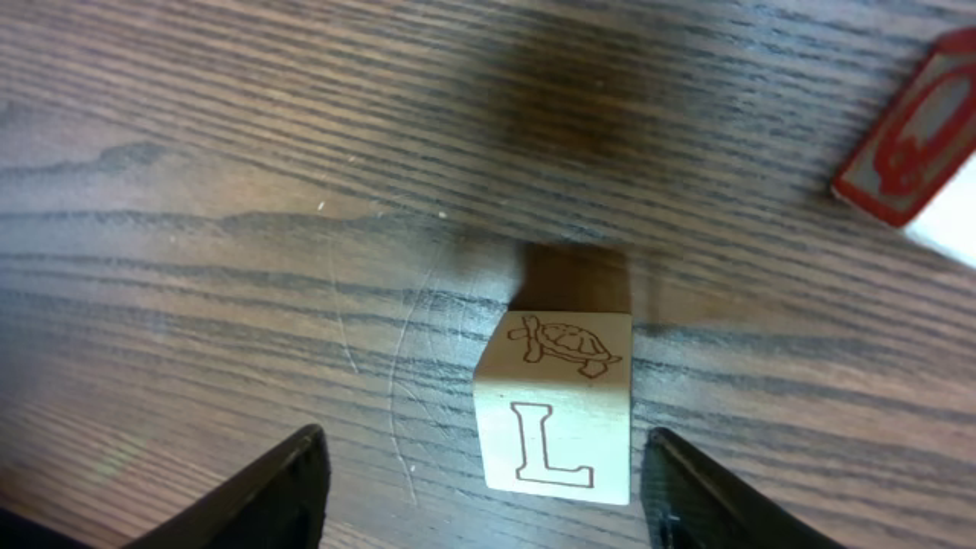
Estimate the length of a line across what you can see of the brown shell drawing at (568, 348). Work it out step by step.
Real size ≈ 2.4 cm
Opposite edges: (508, 333), (617, 361)
Size in the image = √((617 − 508)² + (361 − 333)²) = 113 px
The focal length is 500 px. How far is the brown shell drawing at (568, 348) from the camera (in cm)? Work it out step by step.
Depth = focal length × real size / size in the image = 500 × 2.4 / 113 = 10.6 cm
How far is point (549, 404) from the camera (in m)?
0.09
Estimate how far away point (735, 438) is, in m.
0.12
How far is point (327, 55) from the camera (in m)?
0.11
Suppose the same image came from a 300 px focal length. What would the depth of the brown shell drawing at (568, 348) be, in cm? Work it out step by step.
Depth = focal length × real size / size in the image = 300 × 2.4 / 113 = 6.4 cm
